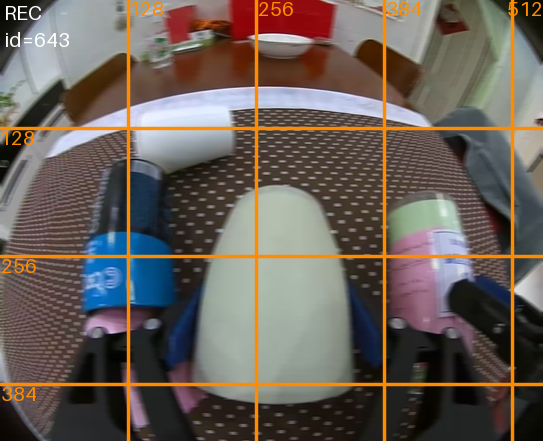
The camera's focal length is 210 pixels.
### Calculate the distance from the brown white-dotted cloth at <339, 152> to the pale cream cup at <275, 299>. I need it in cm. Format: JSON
{"estimate_cm": 20.1}

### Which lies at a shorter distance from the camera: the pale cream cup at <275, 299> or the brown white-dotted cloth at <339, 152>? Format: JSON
{"estimate": "pale cream cup"}

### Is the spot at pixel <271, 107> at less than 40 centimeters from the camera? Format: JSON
{"estimate": true}

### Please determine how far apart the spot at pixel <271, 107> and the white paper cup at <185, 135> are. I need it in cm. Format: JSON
{"estimate_cm": 15.9}

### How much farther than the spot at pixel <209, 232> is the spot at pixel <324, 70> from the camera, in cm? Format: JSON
{"estimate_cm": 20.9}

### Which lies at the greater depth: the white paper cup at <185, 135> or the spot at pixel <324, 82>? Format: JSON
{"estimate": "spot at pixel <324, 82>"}

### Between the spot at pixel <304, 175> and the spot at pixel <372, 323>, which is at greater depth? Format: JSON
{"estimate": "spot at pixel <304, 175>"}

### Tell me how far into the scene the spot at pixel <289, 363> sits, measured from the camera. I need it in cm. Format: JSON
{"estimate_cm": 6.0}

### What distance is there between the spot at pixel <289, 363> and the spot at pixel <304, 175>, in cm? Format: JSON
{"estimate_cm": 17.3}

